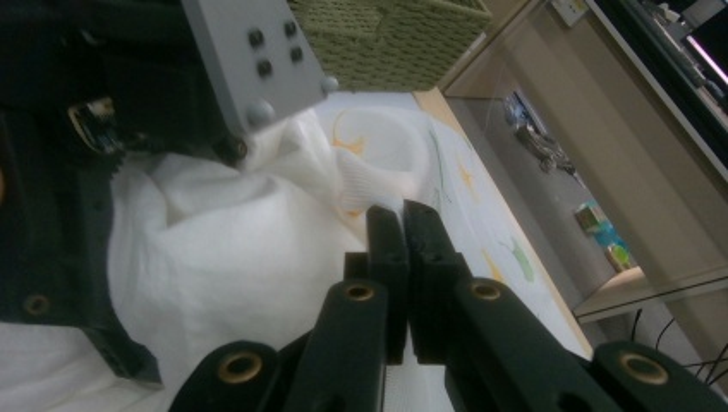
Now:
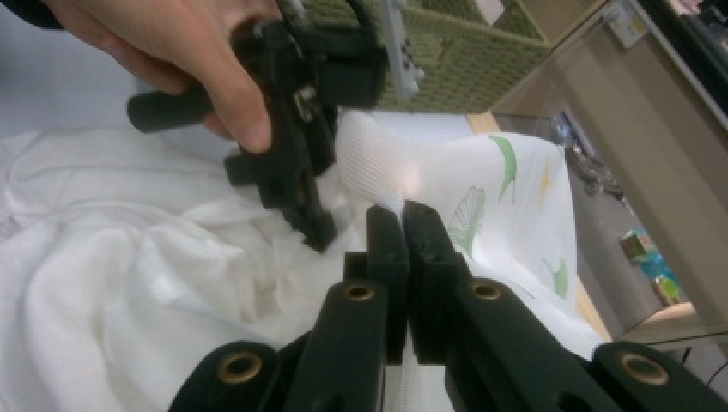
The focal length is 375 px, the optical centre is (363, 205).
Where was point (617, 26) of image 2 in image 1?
[559, 5]
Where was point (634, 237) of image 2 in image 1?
[587, 209]
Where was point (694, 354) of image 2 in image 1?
[645, 314]
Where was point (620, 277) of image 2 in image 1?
[577, 248]
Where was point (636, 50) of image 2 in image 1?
[578, 28]
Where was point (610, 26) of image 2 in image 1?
[553, 5]
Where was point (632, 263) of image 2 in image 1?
[586, 234]
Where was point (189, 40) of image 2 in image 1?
out of view
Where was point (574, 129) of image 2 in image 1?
[526, 109]
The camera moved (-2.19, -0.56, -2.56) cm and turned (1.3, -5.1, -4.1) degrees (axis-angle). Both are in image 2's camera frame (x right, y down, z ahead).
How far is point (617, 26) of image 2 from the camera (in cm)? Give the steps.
Same point in image 1: (559, 5)
Lens distortion: small
With the camera's turn undone = (559, 5) rotated by (-1.3, 5.1, 4.1) degrees = (615, 22)
Shift in y = 22 - 26 = -4 px, too small to triangulate
Depth by eye ≈ 136.3 cm
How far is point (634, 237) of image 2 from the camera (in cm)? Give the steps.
Same point in image 1: (587, 209)
Lens distortion: small
With the camera's turn undone = (587, 209) rotated by (-1.3, 5.1, 4.1) degrees = (634, 236)
Shift in y = 236 - 237 = -1 px, too small to triangulate
Depth by eye ≈ 200.0 cm
